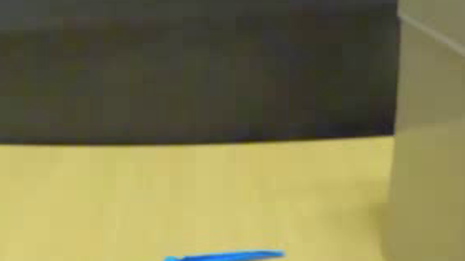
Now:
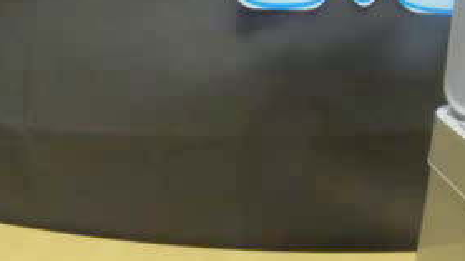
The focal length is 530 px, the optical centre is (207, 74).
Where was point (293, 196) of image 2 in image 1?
[257, 86]
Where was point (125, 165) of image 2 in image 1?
[79, 65]
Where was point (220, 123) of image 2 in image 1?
[173, 12]
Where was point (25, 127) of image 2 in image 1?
out of view
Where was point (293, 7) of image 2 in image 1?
out of view
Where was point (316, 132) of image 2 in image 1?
[275, 15]
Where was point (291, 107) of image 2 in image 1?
out of view
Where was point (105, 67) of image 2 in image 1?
out of view
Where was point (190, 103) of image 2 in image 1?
out of view
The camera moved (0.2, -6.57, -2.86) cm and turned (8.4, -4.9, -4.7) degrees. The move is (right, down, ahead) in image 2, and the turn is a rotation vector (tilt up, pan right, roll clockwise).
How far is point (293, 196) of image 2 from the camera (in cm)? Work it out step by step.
In image 1: (257, 86)
Lens distortion: too large to triangulate
Depth: about 71.7 cm
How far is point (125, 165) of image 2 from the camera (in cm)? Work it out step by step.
In image 1: (79, 65)
Lens distortion: too large to triangulate
Depth: about 71.5 cm
